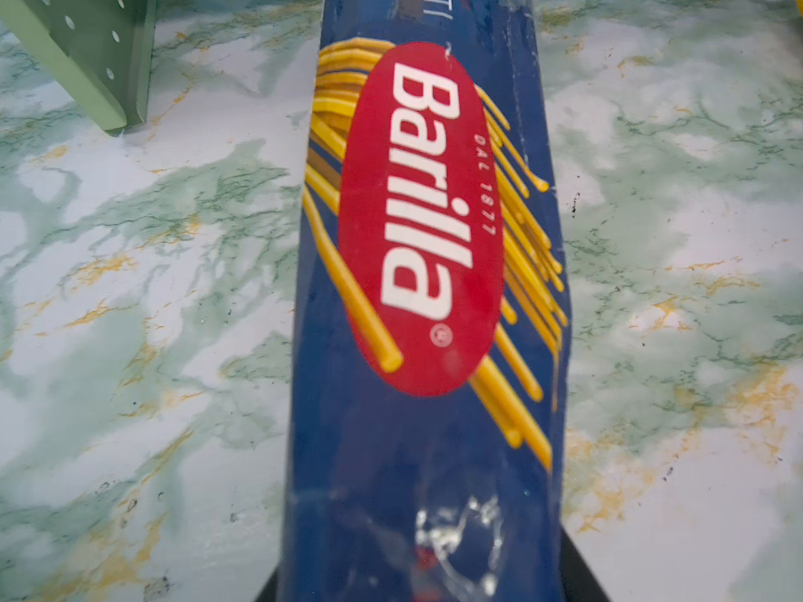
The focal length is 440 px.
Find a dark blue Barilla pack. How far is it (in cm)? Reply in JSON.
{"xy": [418, 596], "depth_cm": 5.7}
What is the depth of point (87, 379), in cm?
19.1
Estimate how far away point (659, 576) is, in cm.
15.8
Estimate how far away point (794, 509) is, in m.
0.17
